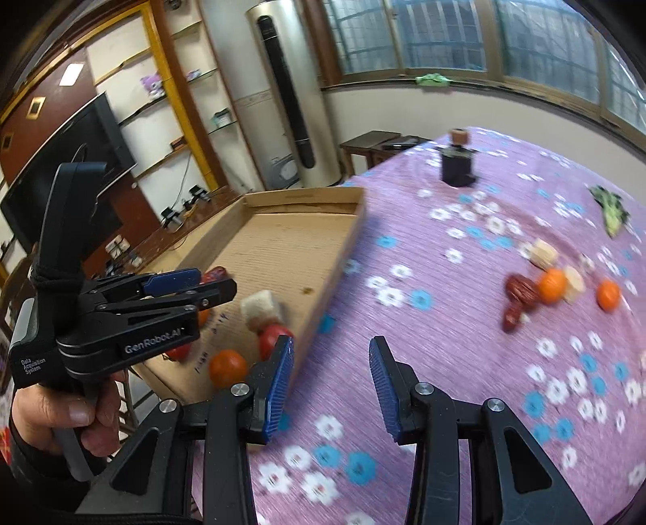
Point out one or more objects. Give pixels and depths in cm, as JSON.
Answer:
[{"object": "tall silver air-conditioner tower", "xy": [289, 101], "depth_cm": 145.4}]

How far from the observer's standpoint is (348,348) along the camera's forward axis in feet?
0.684

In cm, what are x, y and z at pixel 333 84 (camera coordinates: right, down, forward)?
(2.9, -156.3, 156.1)

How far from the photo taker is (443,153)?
329 mm

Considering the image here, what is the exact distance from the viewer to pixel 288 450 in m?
0.154

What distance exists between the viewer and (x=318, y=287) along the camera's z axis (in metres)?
0.250

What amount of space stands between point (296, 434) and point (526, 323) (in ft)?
0.730

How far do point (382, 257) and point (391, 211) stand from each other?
3.58 inches

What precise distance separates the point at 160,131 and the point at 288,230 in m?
1.869

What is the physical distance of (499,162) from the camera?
0.386m

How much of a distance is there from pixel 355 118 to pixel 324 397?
78.10 inches

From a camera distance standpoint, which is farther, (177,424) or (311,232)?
(311,232)

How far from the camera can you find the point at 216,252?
0.333 metres

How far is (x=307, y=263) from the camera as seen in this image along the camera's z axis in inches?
10.90

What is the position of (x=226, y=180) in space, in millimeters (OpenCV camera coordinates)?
(-845, -804, 1807)

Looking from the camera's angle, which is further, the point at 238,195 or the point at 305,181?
the point at 305,181

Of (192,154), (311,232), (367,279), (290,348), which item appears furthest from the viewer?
(192,154)

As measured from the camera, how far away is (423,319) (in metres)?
0.211
